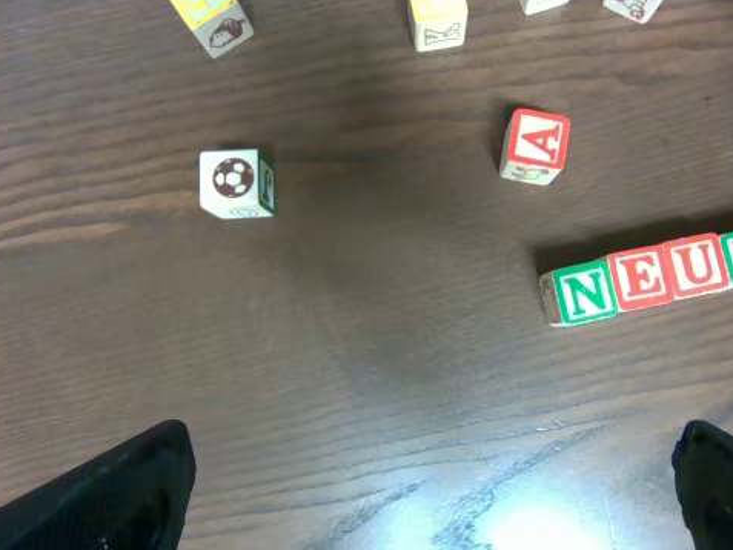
I need to know which of the block near x=537, y=137 and the cube near x=447, y=37 is closer to the gripper fingertips.
Options: the block | the cube
Answer: the block
